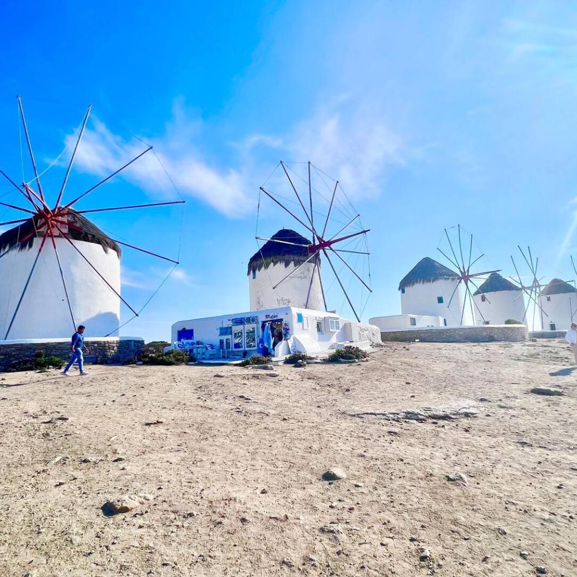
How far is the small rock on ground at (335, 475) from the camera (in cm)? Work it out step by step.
Endpoints: (321, 477), (345, 473)
Physical size ≈ 30.4 cm
Size in pixels = √((345 - 321)² + (477 - 473)²) = 24 px
Focal length ≈ 360 px
Distance = focal length · physical size / size in pixels = 360 · 30.4 / 24 = 456.0 cm
